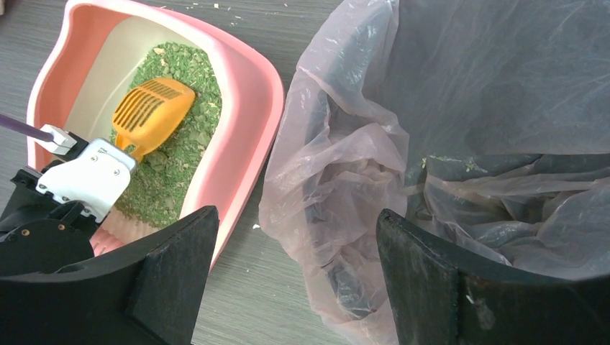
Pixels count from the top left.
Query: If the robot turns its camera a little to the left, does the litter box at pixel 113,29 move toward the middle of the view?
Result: Yes
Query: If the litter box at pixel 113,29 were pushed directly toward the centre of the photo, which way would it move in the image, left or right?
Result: Right
